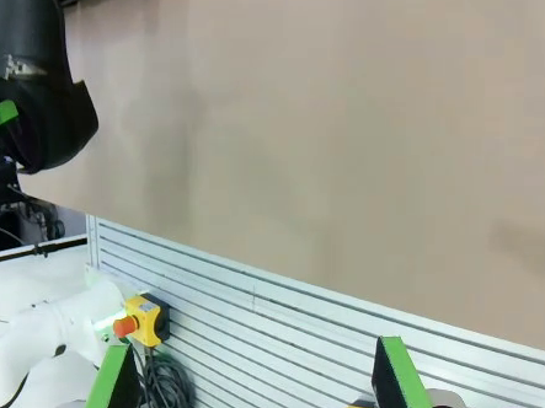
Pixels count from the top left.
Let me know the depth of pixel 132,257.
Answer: 89.3 cm
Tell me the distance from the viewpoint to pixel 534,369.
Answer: 42.6 cm
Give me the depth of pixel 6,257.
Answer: 104.9 cm
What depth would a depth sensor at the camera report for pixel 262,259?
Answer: 47.9 cm
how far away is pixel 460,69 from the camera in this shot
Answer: 31.9 cm
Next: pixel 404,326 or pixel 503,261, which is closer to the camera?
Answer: pixel 503,261
